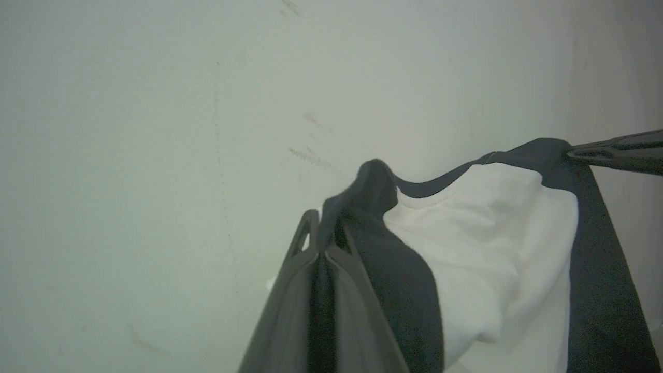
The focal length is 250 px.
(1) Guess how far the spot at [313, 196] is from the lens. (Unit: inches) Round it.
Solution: ~7 inches
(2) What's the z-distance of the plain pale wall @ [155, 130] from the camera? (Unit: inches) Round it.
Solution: ~6 inches
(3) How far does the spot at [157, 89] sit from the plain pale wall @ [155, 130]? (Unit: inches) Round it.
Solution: ~1 inch
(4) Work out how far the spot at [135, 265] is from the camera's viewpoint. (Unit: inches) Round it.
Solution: ~5 inches
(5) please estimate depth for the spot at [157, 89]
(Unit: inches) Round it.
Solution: ~6 inches
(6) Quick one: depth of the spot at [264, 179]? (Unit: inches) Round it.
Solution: ~6 inches
